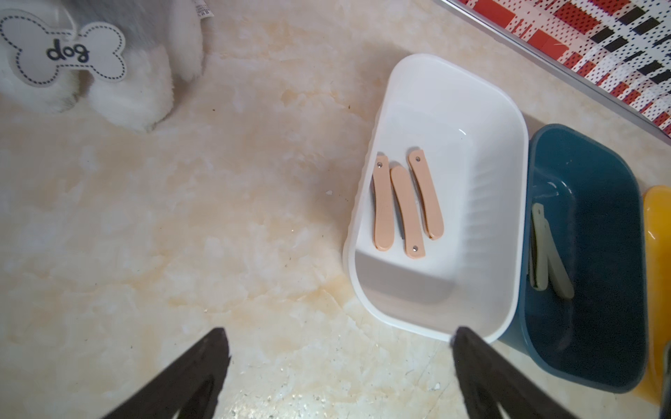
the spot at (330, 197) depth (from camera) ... 25.5 cm
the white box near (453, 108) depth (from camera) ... 28.3 cm
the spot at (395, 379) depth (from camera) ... 23.8 cm
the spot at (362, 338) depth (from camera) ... 23.8 cm
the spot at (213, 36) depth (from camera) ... 25.5 cm
